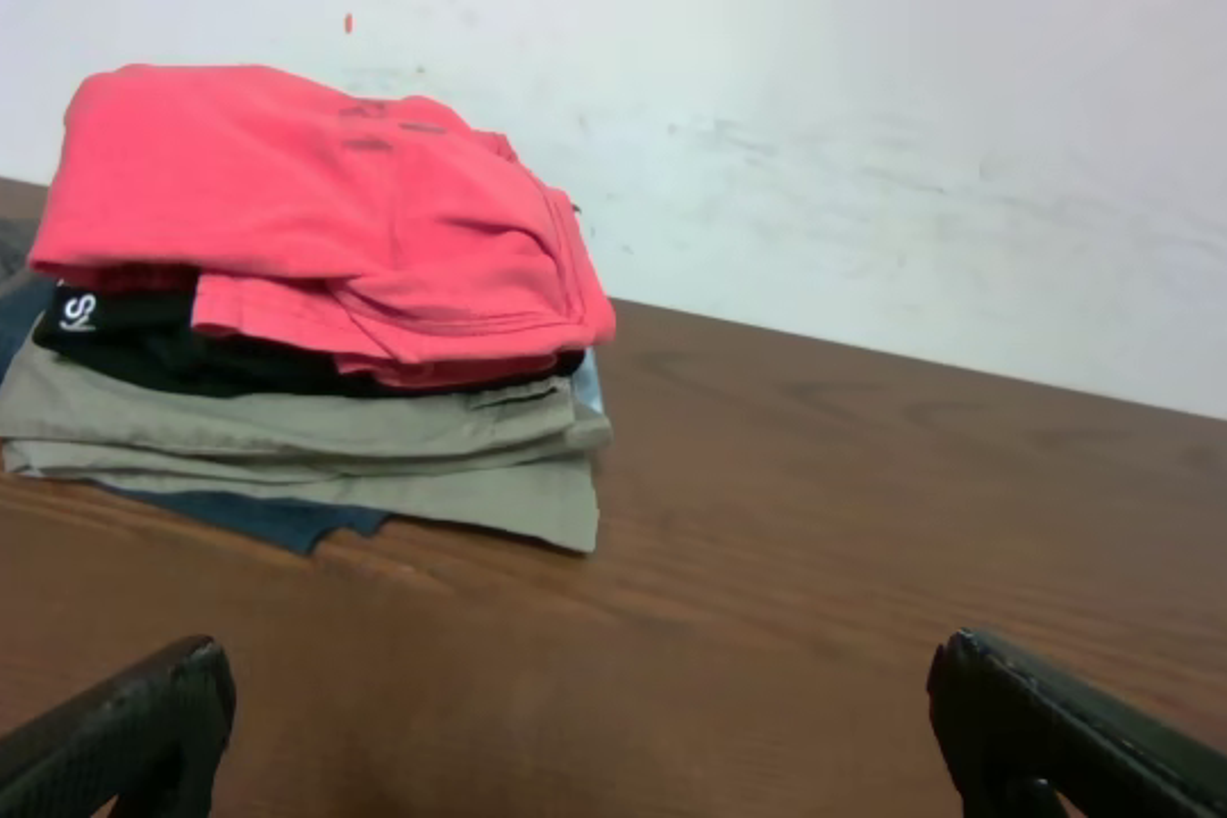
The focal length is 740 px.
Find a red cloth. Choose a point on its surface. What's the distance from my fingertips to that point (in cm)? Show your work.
Where the fingertips would meet: at (577, 671), depth ≈ 9.5 cm
Red cloth: at (360, 216), depth ≈ 30.1 cm
Ahead = object depth − fingertip depth = 30.1 − 9.5 = 20.6 cm
Right of the fingertips ≈ -9.1 cm
Down from the fingertips ≈ -11.3 cm
Total distance = √(ahead² + right² + down²) = √(20.6² + (-9.1)² + (-11.3)²) = 25.2 cm
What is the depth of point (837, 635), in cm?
34.0
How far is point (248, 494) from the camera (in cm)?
33.4
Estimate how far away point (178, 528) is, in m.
0.317
